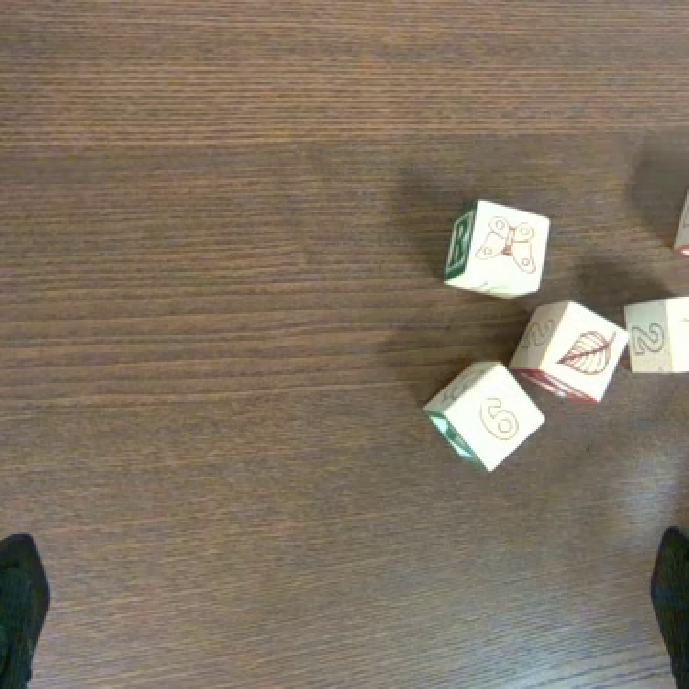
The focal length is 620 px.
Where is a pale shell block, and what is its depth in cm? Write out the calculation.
Location: (571, 347)
Edges: (527, 329), (613, 372)
Size in pixels = √((613 − 527)² + (372 − 329)²) = 96 px
Real size ≈ 3.7 cm
Distance = focal length × real size / size in pixels = 620 × 3.7 / 96 = 23.9 cm
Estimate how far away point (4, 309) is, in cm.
23.9
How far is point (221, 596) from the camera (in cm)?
24.6
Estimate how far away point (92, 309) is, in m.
0.244
